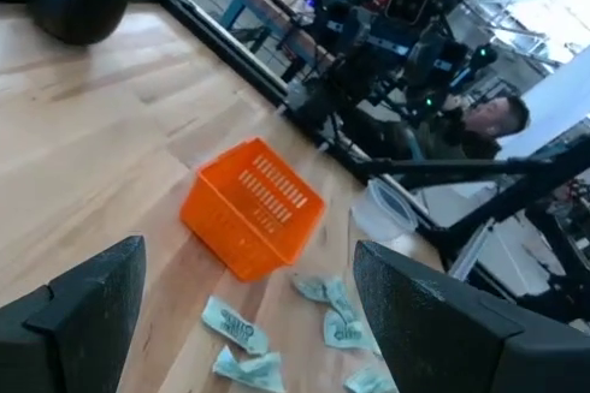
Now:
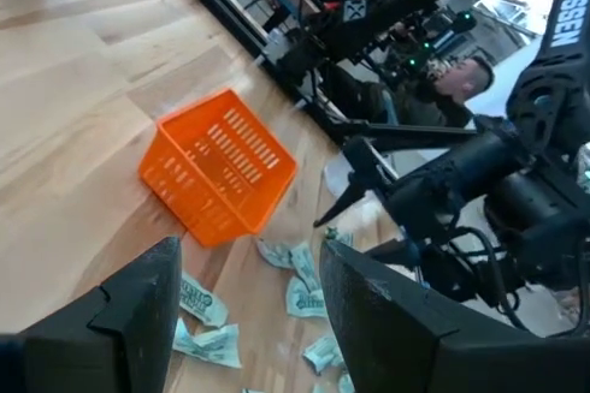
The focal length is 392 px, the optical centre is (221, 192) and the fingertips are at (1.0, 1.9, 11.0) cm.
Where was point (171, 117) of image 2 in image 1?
[208, 164]
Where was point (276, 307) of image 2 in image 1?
[314, 338]
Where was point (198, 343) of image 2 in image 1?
[244, 370]
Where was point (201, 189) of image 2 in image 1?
[237, 226]
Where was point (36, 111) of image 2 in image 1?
[92, 165]
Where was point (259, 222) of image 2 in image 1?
[293, 255]
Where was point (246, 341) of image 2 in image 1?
[288, 369]
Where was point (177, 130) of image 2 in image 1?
[213, 176]
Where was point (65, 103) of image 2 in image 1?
[115, 158]
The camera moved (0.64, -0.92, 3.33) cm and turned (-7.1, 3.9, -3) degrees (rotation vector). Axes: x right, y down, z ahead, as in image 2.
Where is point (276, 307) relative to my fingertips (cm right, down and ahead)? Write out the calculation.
Same point in image 1: (314, 338)
Lens distortion: small, but the point shifts too little to triangulate reliably
Estimated depth ≈ 35.0 cm
Right of the camera = (x - centre x) * depth / focal length = (276 - 221) * 35.0 / 392 = 4.9 cm
Down from the camera = (y - centre y) * depth / focal length = (307 - 192) * 35.0 / 392 = 10.3 cm
From the fingertips = (right, down, depth) - fingertips = (4.9, 10.3, 35.0) - (1.0, 1.9, 11.0) = (3.9, 8.4, 24.0) cm
Is that point where the fingertips would close? no
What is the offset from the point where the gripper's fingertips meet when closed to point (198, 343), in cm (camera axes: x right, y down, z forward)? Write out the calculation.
Same point in image 1: (244, 370)
Lens distortion: small
Without the rotation = (244, 370) rotated by (7.1, -3.9, 3) degrees = (209, 314)
Parallax in y = 314 - 343 = -29 px
Pixels from centre = 314 - 192 = 122 px
Depth = (focal length * move down - pixels from centre * move ahead) / parallax = (392 * (-0.92) - 122 * 3.33) / (-29) = (-360.64 - 406.26) / (-29) = -766.9 / (-29) = 26.4 cm
Right of the camera = (x - centre x) * depth / focal length = (198 - 221) * 26.4 / 392 = -1.5 cm
Down from the camera = (y - centre y) * depth / focal length = (343 - 192) * 26.4 / 392 = 10.2 cm
From the fingertips = (right, down, depth) - fingertips = (-1.5, 10.2, 26.4) - (1.0, 1.9, 11.0) = (-2.5, 8.3, 15.4) cm
Is that point where the fingertips would close? no
